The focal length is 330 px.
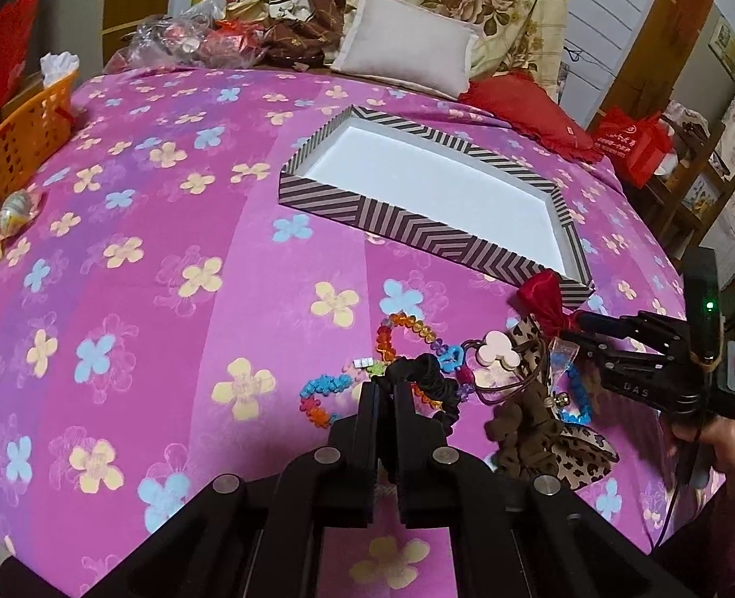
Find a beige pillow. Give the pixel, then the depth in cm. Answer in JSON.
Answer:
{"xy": [409, 47], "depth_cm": 73.2}

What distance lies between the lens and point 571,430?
0.178m

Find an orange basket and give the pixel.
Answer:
(11,143)

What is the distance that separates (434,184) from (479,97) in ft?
1.959

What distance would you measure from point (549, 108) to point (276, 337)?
0.905 metres

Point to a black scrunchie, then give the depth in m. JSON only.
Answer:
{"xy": [430, 376], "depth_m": 0.147}

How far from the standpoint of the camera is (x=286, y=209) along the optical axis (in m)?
0.294

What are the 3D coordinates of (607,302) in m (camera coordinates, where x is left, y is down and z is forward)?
(-0.298, 0.003, 0.327)

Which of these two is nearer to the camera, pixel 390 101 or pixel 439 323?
pixel 439 323

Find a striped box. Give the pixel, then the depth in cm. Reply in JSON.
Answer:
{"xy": [414, 227], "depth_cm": 27.8}

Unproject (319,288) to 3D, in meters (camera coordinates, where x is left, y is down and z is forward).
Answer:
(0.036, -0.008, 0.246)

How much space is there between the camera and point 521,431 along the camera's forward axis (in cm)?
18.7

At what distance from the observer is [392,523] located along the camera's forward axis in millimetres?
155

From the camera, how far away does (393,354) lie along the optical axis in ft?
0.716

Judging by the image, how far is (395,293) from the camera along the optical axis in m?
0.259

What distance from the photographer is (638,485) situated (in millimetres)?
183

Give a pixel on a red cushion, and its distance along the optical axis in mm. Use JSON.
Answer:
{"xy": [531, 105], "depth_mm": 675}

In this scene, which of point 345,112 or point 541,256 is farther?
point 345,112

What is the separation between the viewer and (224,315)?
8.45 inches

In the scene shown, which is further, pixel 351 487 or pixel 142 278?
pixel 142 278

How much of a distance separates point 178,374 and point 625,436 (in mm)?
374
